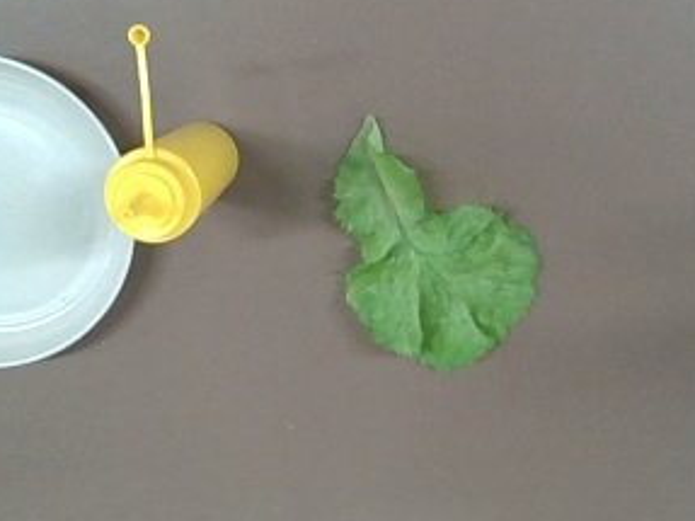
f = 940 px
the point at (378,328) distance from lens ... 603 millimeters
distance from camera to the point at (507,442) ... 635 millimeters
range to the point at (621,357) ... 618 millimeters
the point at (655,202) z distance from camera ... 592 millimeters
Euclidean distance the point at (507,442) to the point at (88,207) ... 315 millimeters
